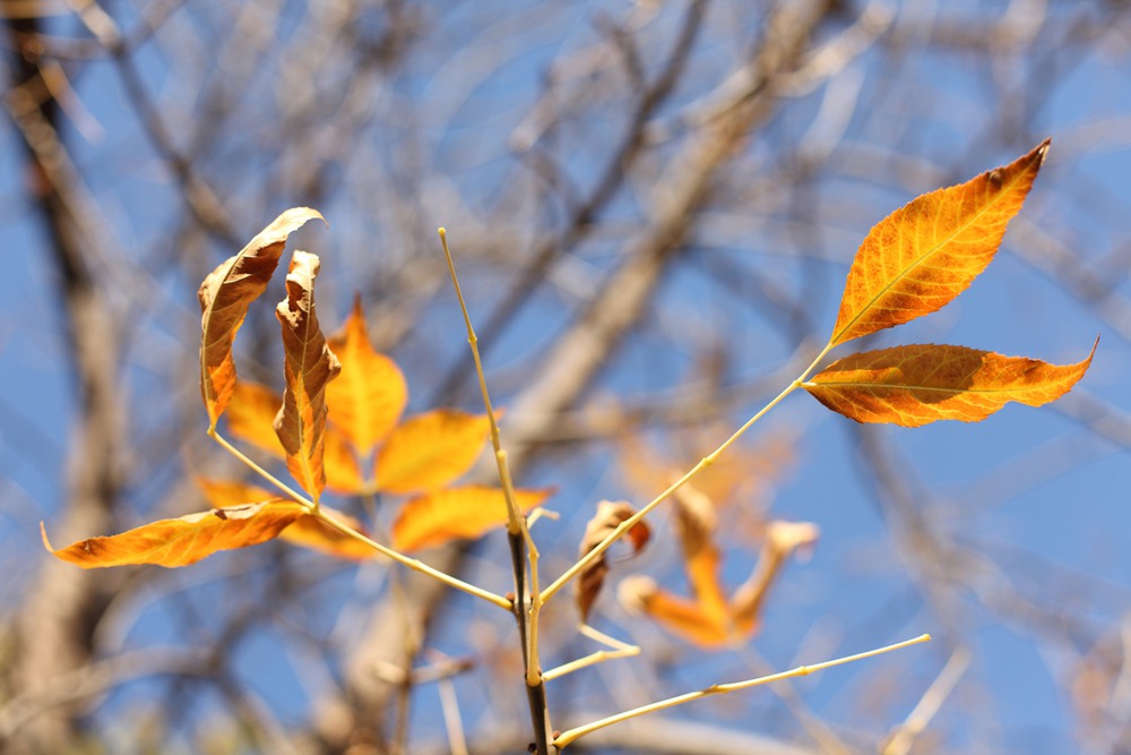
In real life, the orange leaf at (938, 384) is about 7.9 cm long.
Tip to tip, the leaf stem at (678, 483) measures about 11.1 cm.
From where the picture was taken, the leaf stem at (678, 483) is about 35.0 cm away.
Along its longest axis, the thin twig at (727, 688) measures 11.3 cm.
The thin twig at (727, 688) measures 0.2 cm across.
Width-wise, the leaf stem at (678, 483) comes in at 0.2 cm.
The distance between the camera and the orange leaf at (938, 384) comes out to 33.4 cm.
